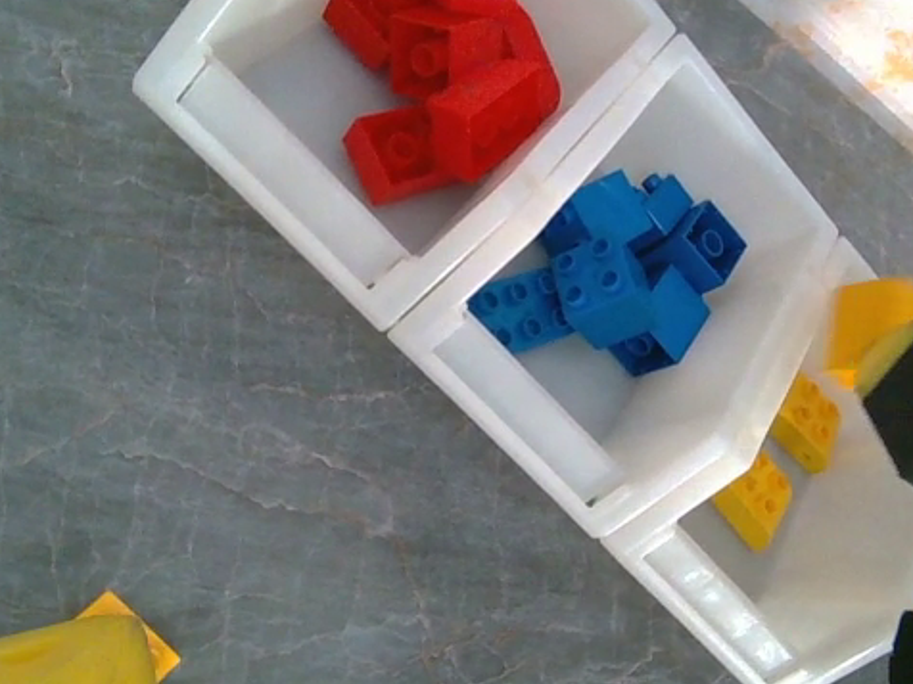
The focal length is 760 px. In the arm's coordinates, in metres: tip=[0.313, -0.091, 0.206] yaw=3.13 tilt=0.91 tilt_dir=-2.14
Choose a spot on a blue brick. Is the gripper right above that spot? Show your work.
Blue brick: pixel (679, 311)
Where the gripper would land: (200, 614)
Error right in the image ≈ 0.191 m
Error up in the image ≈ 0.131 m
Image right, in the arm's axes = (cos(yaw), sin(yaw)) = (cos(3.13), sin(3.13)) = (-1.000, 0.012)
Image up, in the arm's axes = (-sin(yaw), cos(yaw)) = (-0.012, -1.000)
Move = error right · image right + error up · image up = 0.191 · (-1.000, 0.012) + 0.131 · (-0.012, -1.000) = (-0.193, -0.129) m
Goal = tip + move = (0.313, -0.091) + (-0.193, -0.129) = (0.120, -0.220) m
Length of the move = √((-0.193)² + (-0.129)²) = 0.232 m
Lined up (within 0.02 m)? 0.232 ≥ 0.02, so no
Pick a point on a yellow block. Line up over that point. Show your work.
Yellow block: pixel (756, 499)
Where the gripper would land: (200, 614)
Error right in the image ≈ 0.247 m
Error up in the image ≈ 0.049 m
Image right, in the arm's axes = (cos(yaw), sin(yaw)) = (cos(3.13), sin(3.13)) = (-1.000, 0.012)
Image up, in the arm's axes = (-sin(yaw), cos(yaw)) = (-0.012, -1.000)
Move = error right · image right + error up · image up = 0.247 · (-1.000, 0.012) + 0.049 · (-0.012, -1.000) = (-0.248, -0.046) m
Goal = tip + move = (0.313, -0.091) + (-0.248, -0.046) = (0.065, -0.137) m
Length of the move = √((-0.248)² + (-0.046)²) = 0.252 m
Lined up already (within 0.02 m)? 0.252 ≥ 0.02, so no
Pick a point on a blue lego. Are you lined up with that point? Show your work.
Blue lego: pixel (518, 307)
Where the gripper would land: (200, 614)
Error right in the image ≈ 0.112 m
Error up in the image ≈ 0.122 m
Image right, in the arm's axes = (cos(yaw), sin(yaw)) = (cos(3.13), sin(3.13)) = (-1.000, 0.012)
Image up, in the arm's axes = (-sin(yaw), cos(yaw)) = (-0.012, -1.000)
Move = error right · image right + error up · image up = 0.112 · (-1.000, 0.012) + 0.122 · (-0.012, -1.000) = (-0.113, -0.121) m
Goal = tip + move = (0.313, -0.091) + (-0.113, -0.121) = (0.200, -0.212) m
Length of the move = √((-0.113)² + (-0.121)²) = 0.166 m
Lined up (within 0.02 m)? 0.166 ≥ 0.02, so no
